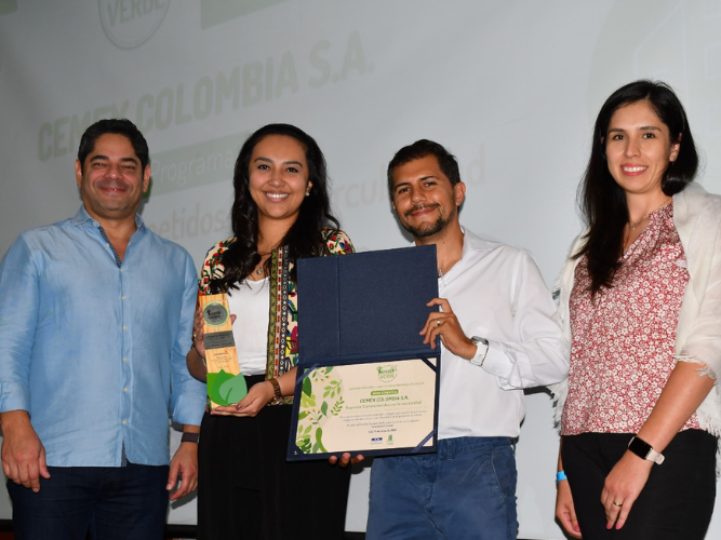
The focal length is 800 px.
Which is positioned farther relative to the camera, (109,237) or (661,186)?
(109,237)

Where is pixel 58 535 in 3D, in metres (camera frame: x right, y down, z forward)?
(-0.88, 0.78, 2.34)

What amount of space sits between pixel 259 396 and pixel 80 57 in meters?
2.83

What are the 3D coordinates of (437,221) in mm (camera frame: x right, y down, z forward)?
(224, -141, 2354)

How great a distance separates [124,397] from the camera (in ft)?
8.27

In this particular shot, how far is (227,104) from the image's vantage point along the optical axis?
367 centimetres

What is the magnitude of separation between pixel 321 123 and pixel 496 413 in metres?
1.62

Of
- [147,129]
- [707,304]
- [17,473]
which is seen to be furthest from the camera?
[147,129]

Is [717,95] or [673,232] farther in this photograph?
[717,95]

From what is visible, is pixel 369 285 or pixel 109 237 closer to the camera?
pixel 369 285

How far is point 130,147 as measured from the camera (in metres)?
2.74

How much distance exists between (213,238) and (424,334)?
5.69ft

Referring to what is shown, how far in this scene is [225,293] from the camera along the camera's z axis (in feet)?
7.52

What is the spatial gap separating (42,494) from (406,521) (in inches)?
42.4

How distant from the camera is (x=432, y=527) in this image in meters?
2.14

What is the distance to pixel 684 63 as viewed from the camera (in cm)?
258

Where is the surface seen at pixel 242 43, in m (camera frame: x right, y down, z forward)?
(-0.54, -1.03, 3.67)

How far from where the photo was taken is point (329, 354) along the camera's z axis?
212 cm

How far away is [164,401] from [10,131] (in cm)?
244

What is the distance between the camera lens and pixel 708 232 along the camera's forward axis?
1.94 metres

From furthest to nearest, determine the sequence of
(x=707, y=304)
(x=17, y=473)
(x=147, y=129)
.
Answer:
(x=147, y=129), (x=17, y=473), (x=707, y=304)

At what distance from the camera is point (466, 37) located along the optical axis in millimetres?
2975

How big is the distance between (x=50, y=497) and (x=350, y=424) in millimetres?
975
